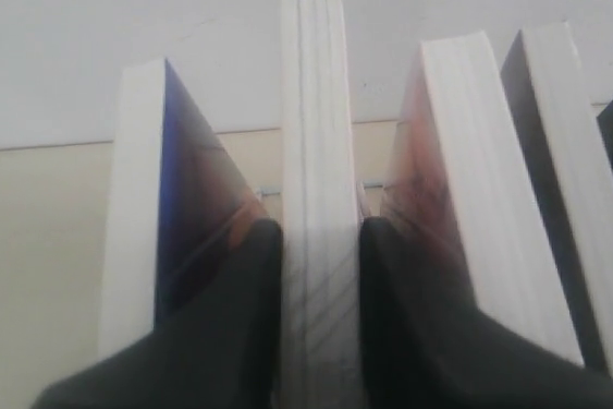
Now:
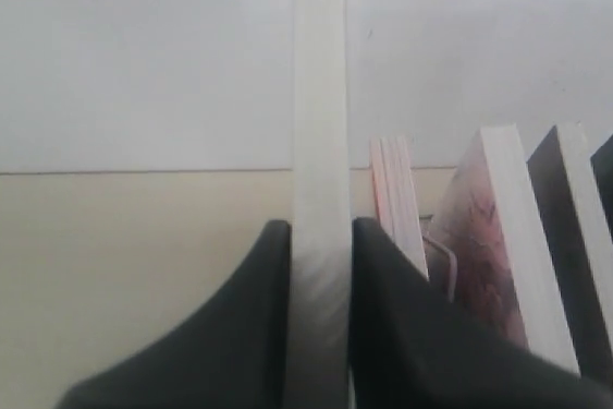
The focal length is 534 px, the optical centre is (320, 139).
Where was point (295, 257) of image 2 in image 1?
moved
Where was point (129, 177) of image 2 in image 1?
[6, 158]
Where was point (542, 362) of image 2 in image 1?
on the gripper
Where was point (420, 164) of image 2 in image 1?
[382, 117]
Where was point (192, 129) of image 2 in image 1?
[57, 89]
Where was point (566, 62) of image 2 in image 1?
out of view
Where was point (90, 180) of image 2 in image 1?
out of view
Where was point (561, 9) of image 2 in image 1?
out of view
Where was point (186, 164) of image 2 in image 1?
[75, 136]
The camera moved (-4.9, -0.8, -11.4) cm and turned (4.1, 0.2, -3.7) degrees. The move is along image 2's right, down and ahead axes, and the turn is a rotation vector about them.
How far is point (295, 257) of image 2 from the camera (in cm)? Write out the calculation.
Match in image 1: it moved, so can't triangulate
Depth ≈ 9.9 cm
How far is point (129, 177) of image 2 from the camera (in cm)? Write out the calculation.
Match in image 1: (6, 158)
Lens distortion: small
With the camera's turn undone = (6, 158) rotated by (-4.1, -0.2, 3.7) degrees = (0, 176)
Parallax in x = 0 − 129 = -129 px
Pixels from centre = 0 − 320 = -320 px
Depth = (focal length × move right − pixels from centre × move ahead) / parallax = (534 × (-4.9) − (-320) × (-11.4)) / (-129) = (-2616.6 − 3648) / (-129) = -6264.6 / (-129) = 48.6 cm
